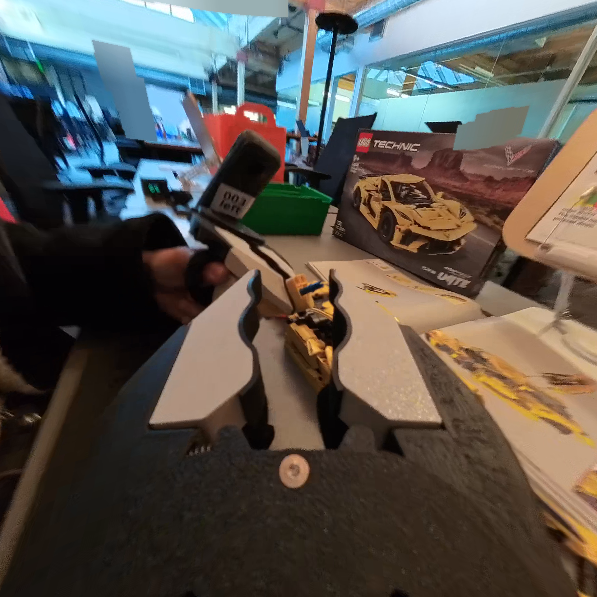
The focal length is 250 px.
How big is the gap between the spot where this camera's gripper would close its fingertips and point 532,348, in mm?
370

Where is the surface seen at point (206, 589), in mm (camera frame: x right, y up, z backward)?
(-13, -43, -37)

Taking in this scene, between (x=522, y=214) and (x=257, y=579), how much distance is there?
0.511 meters

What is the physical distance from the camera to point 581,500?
195 millimetres

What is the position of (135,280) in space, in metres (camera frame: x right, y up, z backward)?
(-0.163, 0.018, -0.250)

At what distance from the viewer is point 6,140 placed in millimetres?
828

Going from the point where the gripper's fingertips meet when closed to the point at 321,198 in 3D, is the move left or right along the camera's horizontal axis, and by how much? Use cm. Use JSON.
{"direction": "right", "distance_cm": 6.6}

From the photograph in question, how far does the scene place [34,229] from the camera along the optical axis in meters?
0.271

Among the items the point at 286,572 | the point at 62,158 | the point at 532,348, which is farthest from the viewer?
the point at 62,158

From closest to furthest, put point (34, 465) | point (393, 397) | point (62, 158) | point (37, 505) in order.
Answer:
point (393, 397) < point (37, 505) < point (34, 465) < point (62, 158)

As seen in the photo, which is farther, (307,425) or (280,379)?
(280,379)

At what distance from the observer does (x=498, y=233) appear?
42.2 cm

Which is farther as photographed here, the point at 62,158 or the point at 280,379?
the point at 62,158

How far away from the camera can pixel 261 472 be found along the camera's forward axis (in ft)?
0.162

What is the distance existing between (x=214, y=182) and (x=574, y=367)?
479mm

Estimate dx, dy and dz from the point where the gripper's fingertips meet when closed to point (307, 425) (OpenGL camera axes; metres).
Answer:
(0.009, -0.128, -0.071)

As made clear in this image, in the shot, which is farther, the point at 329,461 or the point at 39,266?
the point at 39,266

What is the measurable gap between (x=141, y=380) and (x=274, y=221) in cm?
61.2

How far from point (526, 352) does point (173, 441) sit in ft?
1.403

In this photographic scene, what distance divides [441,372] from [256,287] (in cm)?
8.3

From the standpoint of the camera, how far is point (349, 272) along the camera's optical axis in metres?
0.514

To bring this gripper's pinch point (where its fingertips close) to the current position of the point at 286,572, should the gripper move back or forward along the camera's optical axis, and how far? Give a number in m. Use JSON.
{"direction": "back", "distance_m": 0.114}

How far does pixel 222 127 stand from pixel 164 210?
48.4cm

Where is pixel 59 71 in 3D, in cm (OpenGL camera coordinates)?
(-391.3, 370.9, -410.1)

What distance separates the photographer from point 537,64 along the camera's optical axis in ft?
10.065

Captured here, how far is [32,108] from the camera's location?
241.1 cm

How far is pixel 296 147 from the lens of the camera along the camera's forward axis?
13.961ft
